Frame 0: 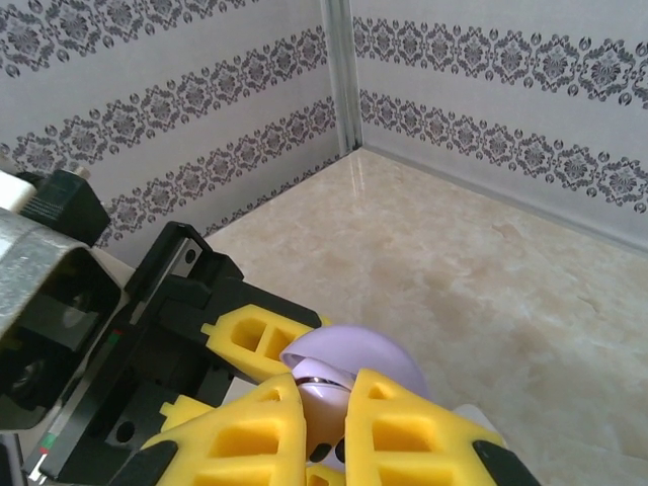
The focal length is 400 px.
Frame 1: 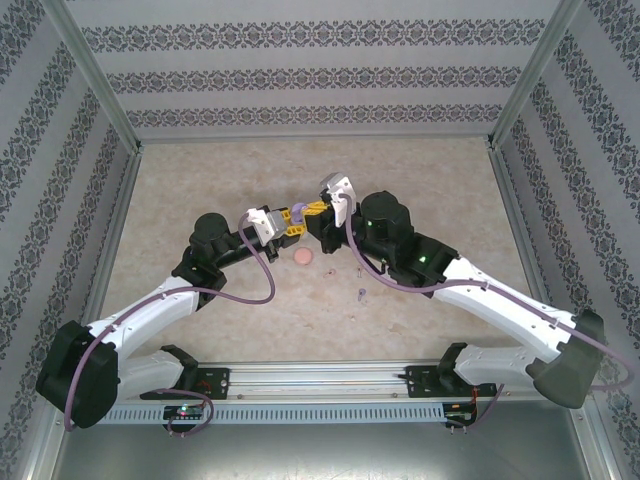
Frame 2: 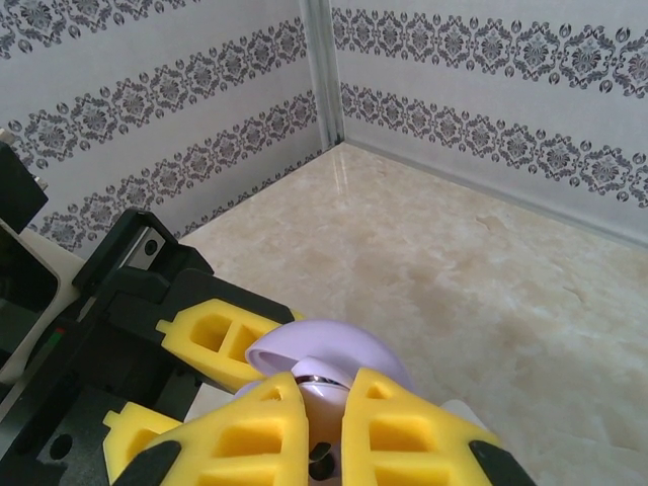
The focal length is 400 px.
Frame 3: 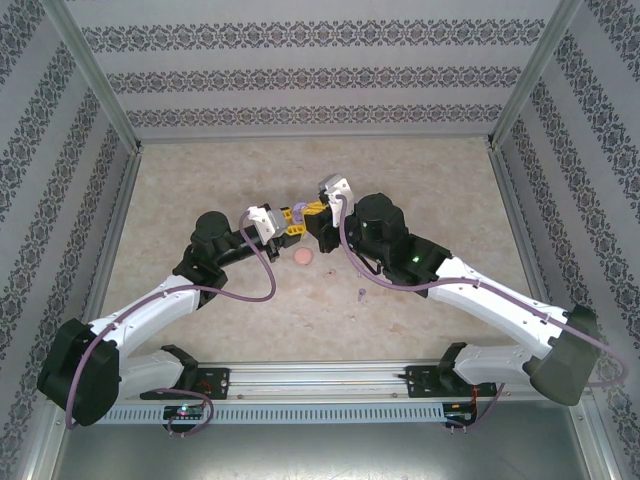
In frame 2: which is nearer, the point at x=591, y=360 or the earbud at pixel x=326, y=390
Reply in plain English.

For the point at x=591, y=360 versus the earbud at pixel x=326, y=390, closer to the camera is the earbud at pixel x=326, y=390.

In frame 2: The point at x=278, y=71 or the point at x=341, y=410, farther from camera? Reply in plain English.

Measured from the camera, the farther of the point at x=278, y=71 and the point at x=341, y=410 is the point at x=278, y=71.

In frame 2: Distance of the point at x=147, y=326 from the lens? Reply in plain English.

The distance between the lens and the point at x=147, y=326 is 0.12 m.

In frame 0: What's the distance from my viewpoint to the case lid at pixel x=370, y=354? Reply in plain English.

The distance between the camera and the case lid at pixel x=370, y=354 comes out to 0.11 m.

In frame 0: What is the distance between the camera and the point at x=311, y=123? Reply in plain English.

The distance between the camera and the point at x=311, y=123 comes out to 0.82 m.

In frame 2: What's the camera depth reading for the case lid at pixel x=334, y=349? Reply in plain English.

Looking through the camera, the case lid at pixel x=334, y=349 is about 0.10 m away.

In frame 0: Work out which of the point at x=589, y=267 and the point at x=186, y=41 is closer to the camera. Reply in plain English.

When the point at x=589, y=267 and the point at x=186, y=41 are compared by distance to the camera, the closer is the point at x=589, y=267.

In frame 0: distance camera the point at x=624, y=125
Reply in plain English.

The point at x=624, y=125 has a depth from the camera of 0.49 m.

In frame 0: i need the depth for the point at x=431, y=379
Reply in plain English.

From where the picture was taken, the point at x=431, y=379 is about 0.43 m away.

